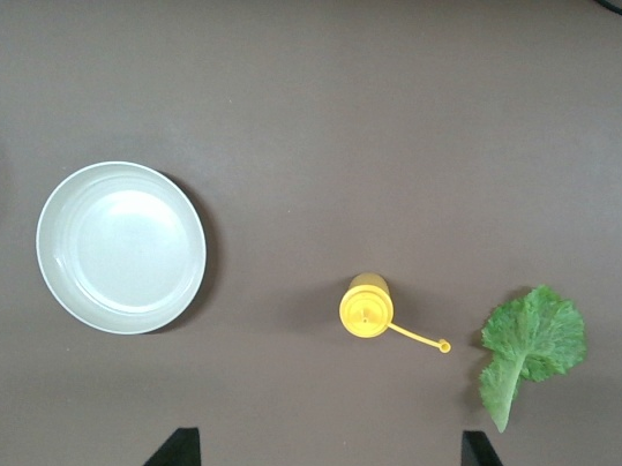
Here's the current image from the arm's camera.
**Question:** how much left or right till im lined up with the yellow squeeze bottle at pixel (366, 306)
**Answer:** 0.6 in to the right

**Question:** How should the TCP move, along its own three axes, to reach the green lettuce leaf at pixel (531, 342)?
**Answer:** 8.1 in to the right, 2.1 in down and 13.4 in forward

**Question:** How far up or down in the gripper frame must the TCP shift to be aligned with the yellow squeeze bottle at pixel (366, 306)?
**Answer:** 0.4 in up

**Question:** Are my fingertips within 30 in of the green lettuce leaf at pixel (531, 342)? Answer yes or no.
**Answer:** yes

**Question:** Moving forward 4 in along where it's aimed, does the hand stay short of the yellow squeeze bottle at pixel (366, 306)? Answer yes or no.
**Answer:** yes

